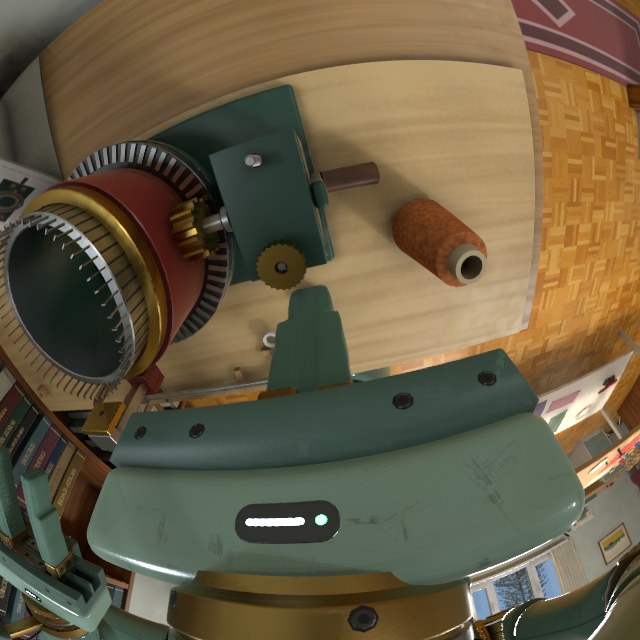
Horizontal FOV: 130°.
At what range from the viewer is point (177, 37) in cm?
14.2

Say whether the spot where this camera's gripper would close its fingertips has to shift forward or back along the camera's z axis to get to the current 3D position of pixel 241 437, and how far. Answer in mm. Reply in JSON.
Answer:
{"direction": "back", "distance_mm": 93}

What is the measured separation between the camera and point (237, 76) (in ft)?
0.57

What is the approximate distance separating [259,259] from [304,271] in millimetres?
23

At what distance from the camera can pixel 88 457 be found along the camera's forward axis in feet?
1.73

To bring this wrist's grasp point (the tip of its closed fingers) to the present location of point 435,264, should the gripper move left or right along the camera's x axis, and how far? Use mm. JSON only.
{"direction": "right", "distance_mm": 81}

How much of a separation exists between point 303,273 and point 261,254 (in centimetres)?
2.3

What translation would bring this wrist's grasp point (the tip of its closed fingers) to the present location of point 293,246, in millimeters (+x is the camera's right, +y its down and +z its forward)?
(-9, -26, -19)

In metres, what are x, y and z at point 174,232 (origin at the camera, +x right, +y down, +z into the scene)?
(-0.080, -0.048, 0.137)

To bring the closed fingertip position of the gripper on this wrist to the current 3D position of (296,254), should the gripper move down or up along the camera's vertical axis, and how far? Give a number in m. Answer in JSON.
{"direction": "up", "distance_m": 0.022}

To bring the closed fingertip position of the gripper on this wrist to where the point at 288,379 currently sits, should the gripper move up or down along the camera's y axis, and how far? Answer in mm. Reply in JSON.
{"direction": "down", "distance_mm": 29}

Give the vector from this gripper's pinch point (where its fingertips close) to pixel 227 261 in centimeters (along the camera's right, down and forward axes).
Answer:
(-6.1, -3.2, 3.7)

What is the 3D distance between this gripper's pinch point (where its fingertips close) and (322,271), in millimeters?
127

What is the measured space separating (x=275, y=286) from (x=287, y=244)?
0.075 feet

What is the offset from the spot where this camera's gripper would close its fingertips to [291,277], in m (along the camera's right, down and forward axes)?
(-0.010, -0.012, -0.013)

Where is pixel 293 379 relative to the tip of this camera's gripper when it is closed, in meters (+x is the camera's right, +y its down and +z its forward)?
(-0.005, 0.028, -0.062)

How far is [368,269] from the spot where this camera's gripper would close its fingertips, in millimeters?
138

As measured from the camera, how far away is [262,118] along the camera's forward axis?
18.4 cm

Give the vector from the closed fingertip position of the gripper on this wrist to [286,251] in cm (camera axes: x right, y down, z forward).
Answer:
(-1.2, -2.4, -2.0)

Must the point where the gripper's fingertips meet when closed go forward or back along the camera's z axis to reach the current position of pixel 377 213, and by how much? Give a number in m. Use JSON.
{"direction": "forward", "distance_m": 0.091}
